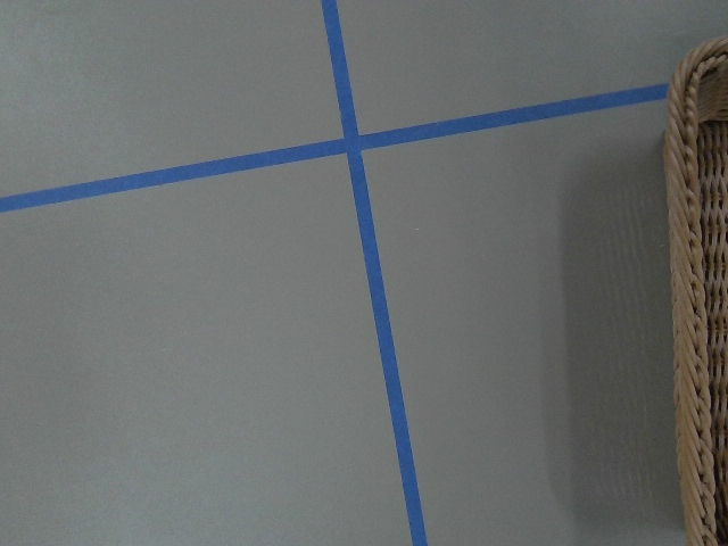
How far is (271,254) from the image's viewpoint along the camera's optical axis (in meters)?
0.36

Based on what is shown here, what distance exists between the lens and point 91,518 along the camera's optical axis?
0.36m

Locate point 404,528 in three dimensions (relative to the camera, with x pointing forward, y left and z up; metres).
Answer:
(0.363, -0.028, -0.174)

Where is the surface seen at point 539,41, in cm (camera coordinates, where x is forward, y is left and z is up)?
(35.4, -11.8, 15.7)

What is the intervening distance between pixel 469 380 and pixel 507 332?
0.04 m

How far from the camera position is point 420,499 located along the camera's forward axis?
362 mm

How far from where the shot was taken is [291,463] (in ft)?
1.19

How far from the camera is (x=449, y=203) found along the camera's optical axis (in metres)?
0.36

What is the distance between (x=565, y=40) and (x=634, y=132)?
0.253 ft

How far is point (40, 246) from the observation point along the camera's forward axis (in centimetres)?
36.1

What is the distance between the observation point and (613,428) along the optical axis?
35.9cm

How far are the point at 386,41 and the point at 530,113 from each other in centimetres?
10.8

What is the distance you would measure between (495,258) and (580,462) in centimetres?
15.1

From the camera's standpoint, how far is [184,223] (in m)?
0.36

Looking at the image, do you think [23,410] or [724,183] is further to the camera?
[23,410]

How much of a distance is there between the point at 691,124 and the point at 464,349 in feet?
0.61

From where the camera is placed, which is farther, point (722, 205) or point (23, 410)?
point (23, 410)

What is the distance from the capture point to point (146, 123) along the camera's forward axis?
358 millimetres

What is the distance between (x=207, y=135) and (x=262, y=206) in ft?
0.20

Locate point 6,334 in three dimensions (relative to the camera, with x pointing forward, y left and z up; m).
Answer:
(0.363, 0.247, -0.041)
